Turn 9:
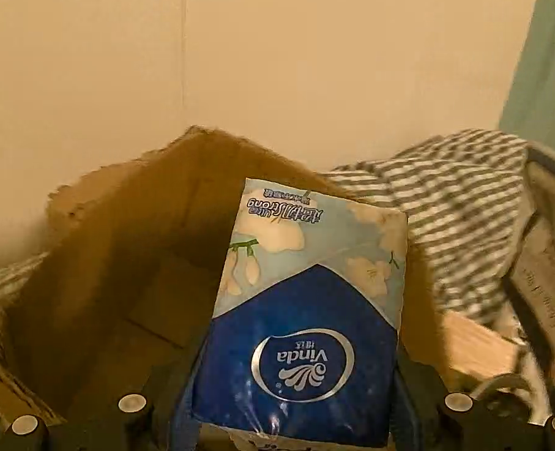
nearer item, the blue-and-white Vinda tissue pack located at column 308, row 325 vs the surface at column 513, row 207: The blue-and-white Vinda tissue pack located at column 308, row 325
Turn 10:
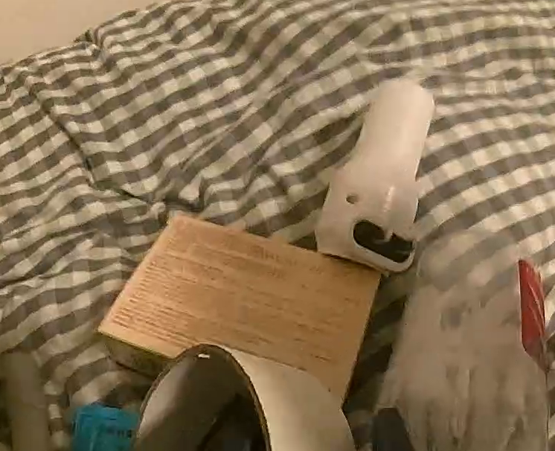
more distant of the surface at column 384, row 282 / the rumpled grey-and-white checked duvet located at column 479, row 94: The rumpled grey-and-white checked duvet located at column 479, row 94
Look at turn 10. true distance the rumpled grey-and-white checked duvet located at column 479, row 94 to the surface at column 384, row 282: 6 inches
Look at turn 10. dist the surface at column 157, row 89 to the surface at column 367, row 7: 6 inches
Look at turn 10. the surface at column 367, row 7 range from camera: 11 inches
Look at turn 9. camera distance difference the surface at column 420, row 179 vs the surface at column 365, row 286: 16 inches
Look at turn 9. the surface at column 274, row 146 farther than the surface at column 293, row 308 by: 14 inches
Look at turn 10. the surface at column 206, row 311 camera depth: 7 inches
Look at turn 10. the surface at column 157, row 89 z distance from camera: 12 inches
